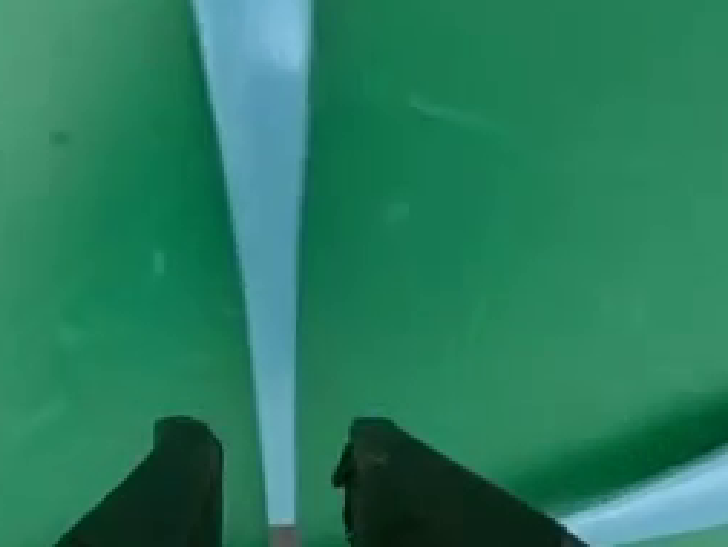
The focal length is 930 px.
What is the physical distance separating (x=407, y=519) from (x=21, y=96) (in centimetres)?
8.3

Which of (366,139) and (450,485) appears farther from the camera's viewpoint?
(366,139)

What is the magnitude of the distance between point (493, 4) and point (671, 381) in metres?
0.066

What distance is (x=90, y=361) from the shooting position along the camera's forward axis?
13.8 centimetres

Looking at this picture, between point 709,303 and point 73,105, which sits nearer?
point 73,105

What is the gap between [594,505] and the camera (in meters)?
0.157

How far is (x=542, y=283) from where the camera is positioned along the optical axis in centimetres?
14.9

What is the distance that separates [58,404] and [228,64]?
58 millimetres

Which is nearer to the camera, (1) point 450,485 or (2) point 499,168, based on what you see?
(1) point 450,485

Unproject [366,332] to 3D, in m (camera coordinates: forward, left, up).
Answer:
(0.146, 0.000, -0.009)

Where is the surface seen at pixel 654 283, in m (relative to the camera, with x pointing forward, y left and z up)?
(0.153, -0.043, -0.002)

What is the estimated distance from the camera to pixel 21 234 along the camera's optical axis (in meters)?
0.132

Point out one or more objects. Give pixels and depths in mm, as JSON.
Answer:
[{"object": "spoon", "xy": [254, 128], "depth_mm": 131}]

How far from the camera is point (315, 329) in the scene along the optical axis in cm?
14.4

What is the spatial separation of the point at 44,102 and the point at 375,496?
7.4 centimetres

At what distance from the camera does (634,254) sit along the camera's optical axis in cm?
15.1

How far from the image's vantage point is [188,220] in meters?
0.136

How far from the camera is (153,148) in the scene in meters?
0.133
